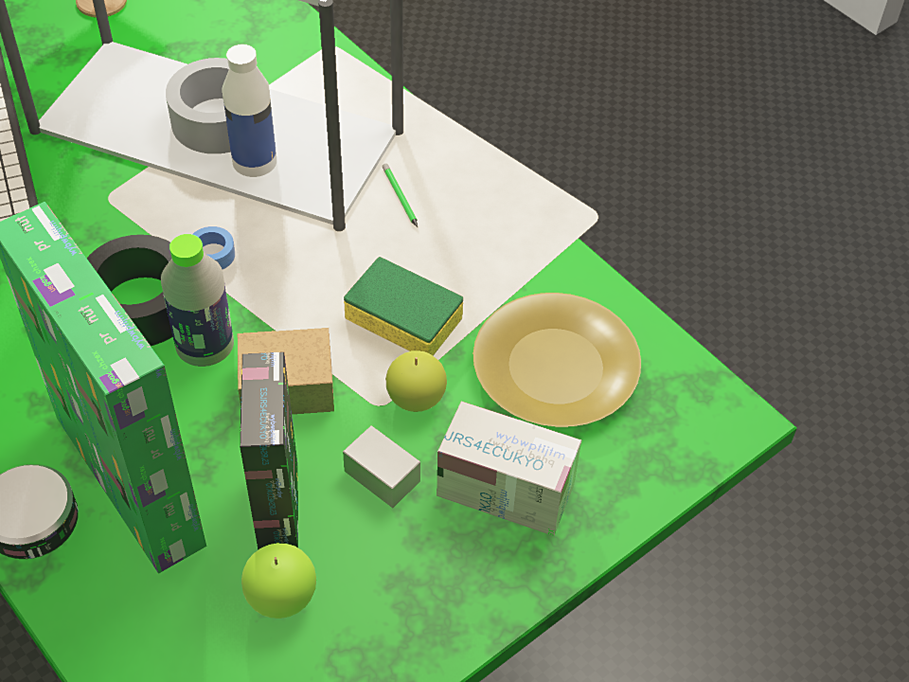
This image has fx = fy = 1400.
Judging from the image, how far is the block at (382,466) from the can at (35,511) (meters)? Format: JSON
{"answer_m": 0.31}

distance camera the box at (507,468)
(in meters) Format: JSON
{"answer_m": 1.25}

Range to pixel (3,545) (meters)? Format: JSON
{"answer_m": 1.25}

